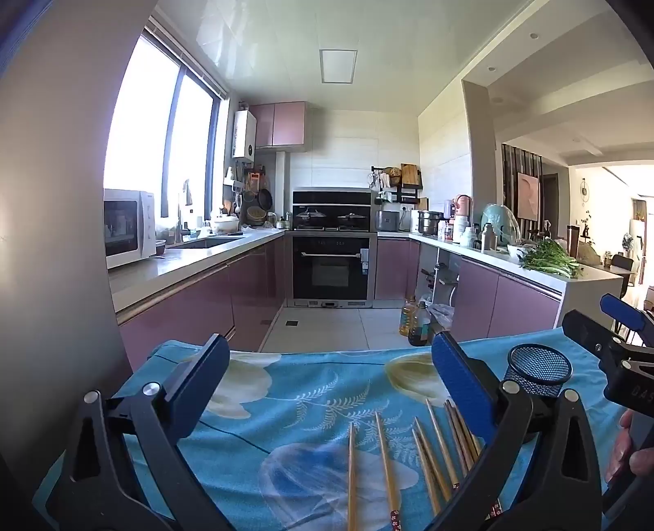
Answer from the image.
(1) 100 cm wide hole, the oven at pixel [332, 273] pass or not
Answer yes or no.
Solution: yes
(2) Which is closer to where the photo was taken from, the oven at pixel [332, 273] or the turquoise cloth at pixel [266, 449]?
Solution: the turquoise cloth
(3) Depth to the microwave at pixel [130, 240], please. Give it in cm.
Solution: 64.4 cm
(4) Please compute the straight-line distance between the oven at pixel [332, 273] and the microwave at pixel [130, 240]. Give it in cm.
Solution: 204.2 cm
